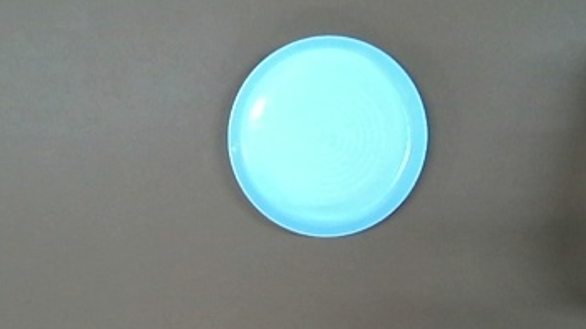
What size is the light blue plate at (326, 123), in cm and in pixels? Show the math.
Physical size ≈ 18.5 cm
Edges: (327, 37), (327, 236)
Size in pixels = 236 - 37 = 199 px
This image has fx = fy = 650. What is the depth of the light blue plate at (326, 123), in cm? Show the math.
Depth = focal length · physical size / size in pixels = 650 · 18.5 / 199 = 60.4 cm
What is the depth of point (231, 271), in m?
0.646
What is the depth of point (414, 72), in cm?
60.5
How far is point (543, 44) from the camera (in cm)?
59.5
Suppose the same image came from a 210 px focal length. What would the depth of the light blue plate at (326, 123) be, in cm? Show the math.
Depth = focal length · physical size / size in pixels = 210 · 18.5 / 199 = 19.5 cm
